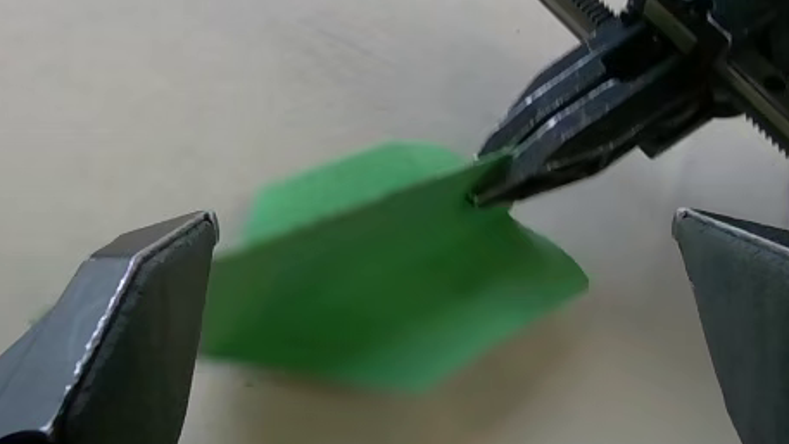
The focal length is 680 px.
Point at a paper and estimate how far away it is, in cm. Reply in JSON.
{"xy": [370, 279], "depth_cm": 18.0}
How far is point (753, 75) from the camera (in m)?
0.176
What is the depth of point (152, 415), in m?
0.075
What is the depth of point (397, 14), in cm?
27.3
